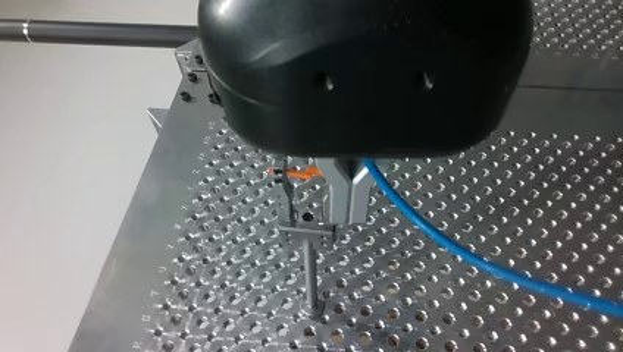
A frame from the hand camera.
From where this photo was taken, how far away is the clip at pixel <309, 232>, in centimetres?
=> Measured from the camera, the clip at pixel <309, 232> is 23.2 centimetres away.
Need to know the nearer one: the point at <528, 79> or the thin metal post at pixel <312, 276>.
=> Checking the point at <528, 79> against the thin metal post at pixel <312, 276>, the one with less depth is the thin metal post at pixel <312, 276>.
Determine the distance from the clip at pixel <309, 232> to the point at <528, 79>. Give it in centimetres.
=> As the crow flies, the clip at pixel <309, 232> to the point at <528, 79> is 36.1 centimetres.
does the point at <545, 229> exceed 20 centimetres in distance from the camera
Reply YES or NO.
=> YES.
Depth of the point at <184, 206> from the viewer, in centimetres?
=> From where the picture was taken, the point at <184, 206> is about 39.3 centimetres away.
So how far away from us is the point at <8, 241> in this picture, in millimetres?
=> In camera coordinates, the point at <8, 241> has a depth of 411 millimetres.
